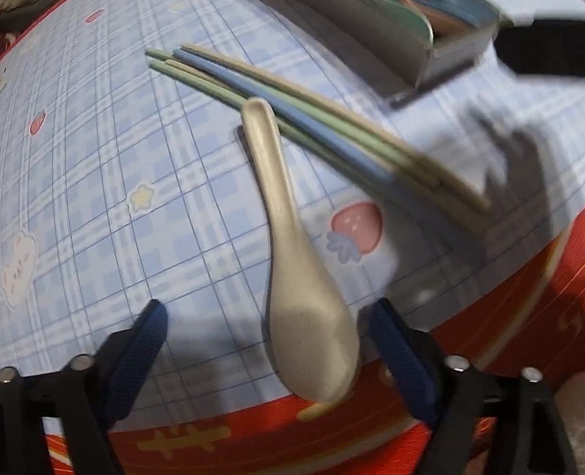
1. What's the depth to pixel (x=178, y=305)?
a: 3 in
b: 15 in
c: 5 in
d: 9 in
c
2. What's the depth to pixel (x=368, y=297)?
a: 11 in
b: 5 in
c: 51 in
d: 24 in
b
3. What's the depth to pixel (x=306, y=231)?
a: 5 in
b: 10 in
a
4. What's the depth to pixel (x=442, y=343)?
5 in
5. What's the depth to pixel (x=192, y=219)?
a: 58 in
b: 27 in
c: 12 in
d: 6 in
d
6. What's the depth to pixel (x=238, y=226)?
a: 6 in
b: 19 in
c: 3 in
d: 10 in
a
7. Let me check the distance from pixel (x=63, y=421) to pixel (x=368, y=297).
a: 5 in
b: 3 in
a
